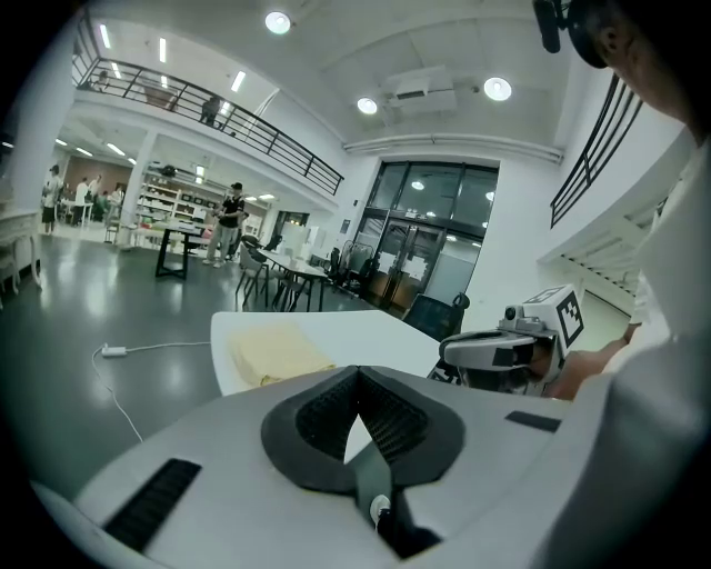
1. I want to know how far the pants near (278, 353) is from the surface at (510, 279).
Approx. 4.02 metres
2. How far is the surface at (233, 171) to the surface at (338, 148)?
Approx. 3.51 metres
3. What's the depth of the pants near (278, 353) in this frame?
Approx. 0.43 metres
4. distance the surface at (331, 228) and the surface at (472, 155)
Approx. 4.72 metres
